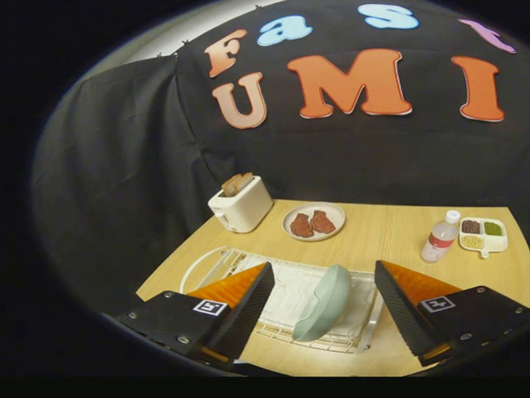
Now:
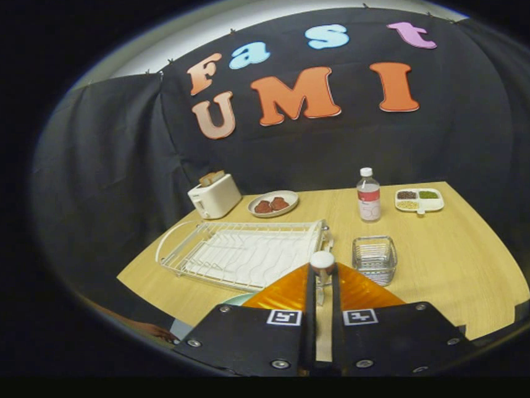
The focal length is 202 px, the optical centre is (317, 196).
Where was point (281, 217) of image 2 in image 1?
[324, 243]
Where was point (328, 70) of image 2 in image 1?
[397, 55]
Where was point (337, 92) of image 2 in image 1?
[408, 84]
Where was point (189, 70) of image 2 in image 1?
[207, 50]
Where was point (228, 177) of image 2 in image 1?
[257, 181]
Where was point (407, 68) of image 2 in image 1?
[494, 69]
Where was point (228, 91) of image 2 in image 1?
[256, 72]
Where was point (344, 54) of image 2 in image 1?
[416, 39]
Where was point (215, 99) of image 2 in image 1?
[241, 81]
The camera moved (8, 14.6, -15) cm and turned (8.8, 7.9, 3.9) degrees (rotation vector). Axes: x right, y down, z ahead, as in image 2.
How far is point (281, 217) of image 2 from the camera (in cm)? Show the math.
Same point in image 1: (324, 243)
Lens distortion: too large to triangulate
Depth ≈ 67.0 cm
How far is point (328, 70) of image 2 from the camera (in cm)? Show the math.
Same point in image 1: (397, 55)
Lens distortion: too large to triangulate
Depth ≈ 58.4 cm
